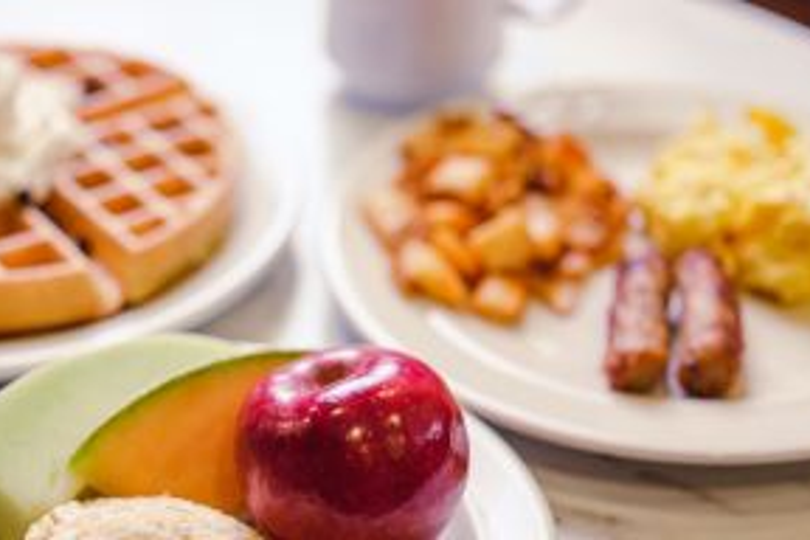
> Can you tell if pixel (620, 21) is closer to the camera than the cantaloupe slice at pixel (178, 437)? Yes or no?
No
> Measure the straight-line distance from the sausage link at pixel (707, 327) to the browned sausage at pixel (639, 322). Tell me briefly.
That's roughly 0.024 m.
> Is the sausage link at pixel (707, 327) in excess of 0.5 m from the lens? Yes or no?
Yes
